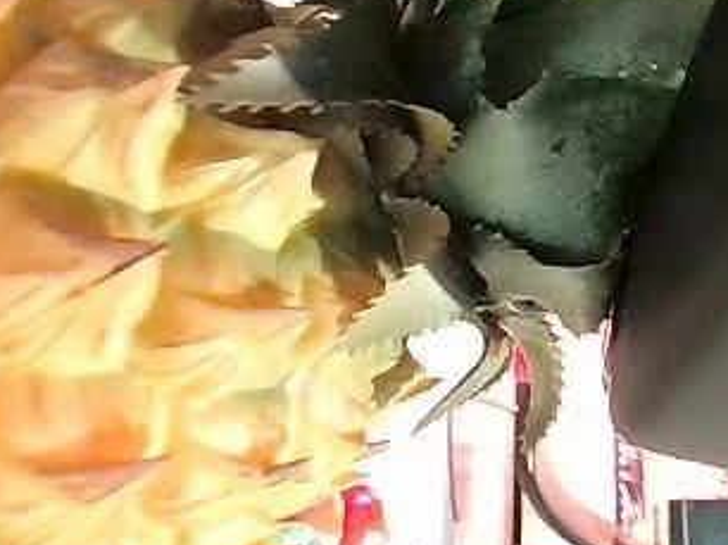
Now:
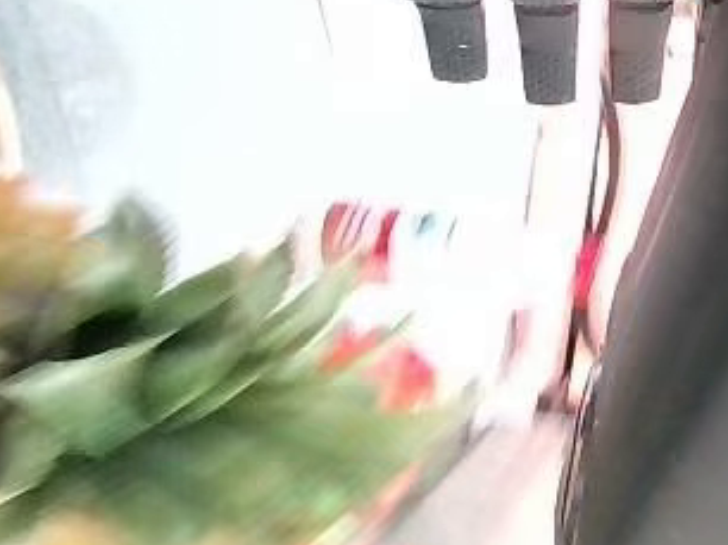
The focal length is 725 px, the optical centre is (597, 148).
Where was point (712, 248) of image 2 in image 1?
on the gripper
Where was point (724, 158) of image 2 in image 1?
on the gripper
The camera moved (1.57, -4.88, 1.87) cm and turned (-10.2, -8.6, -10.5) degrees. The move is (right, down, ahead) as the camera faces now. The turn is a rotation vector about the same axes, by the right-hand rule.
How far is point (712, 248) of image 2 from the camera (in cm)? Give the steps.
Match in image 1: it moves with the camera, so can't triangulate
Depth by eye: about 6.7 cm
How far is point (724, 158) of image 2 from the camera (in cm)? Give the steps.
Match in image 1: it moves with the camera, so can't triangulate
Depth by eye: about 6.5 cm
